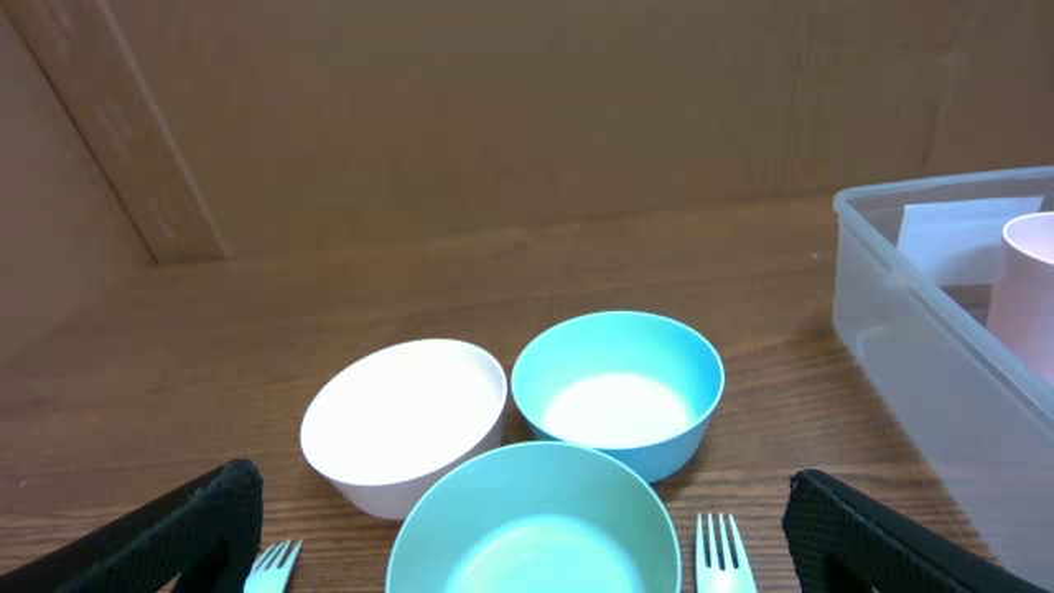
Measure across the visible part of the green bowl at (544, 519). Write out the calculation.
True size: about 11.4 cm
Opposite edges: (409, 517), (669, 517)
Apparent size = 669 - 409 = 260 px
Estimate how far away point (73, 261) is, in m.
0.581
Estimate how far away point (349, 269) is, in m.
0.587
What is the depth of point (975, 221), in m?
0.340
